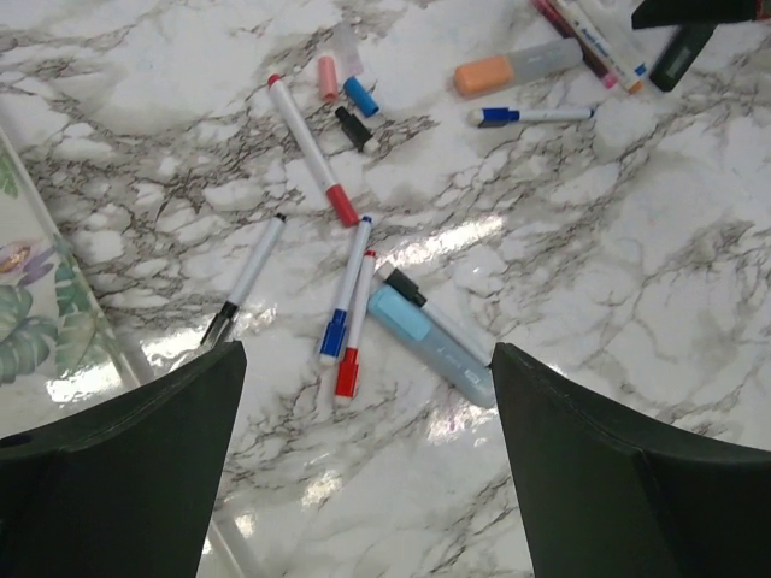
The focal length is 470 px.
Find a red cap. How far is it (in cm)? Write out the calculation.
Pixel: (335, 193)
Edge pixels: (331, 186), (353, 225)
Size in the image = √((353 − 331)² + (225 − 186)²) = 45 px
Physical size ≈ 3.2 cm
Distance = focal length × physical size / size in the image = 470 × 3.2 / 45 = 33.4 cm
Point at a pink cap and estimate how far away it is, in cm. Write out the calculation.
Pixel: (328, 78)
Edge pixels: (327, 55), (329, 101)
Size in the image = √((329 − 327)² + (101 − 55)²) = 46 px
Physical size ≈ 3.4 cm
Distance = focal length × physical size / size in the image = 470 × 3.4 / 46 = 34.7 cm
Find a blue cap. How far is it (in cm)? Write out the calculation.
Pixel: (357, 93)
Edge pixels: (347, 80), (374, 113)
Size in the image = √((374 − 347)² + (113 − 80)²) = 43 px
Physical size ≈ 3.2 cm
Distance = focal length × physical size / size in the image = 470 × 3.2 / 43 = 35.0 cm
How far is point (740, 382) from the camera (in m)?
0.41
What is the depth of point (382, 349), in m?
0.34
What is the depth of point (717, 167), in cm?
42.6
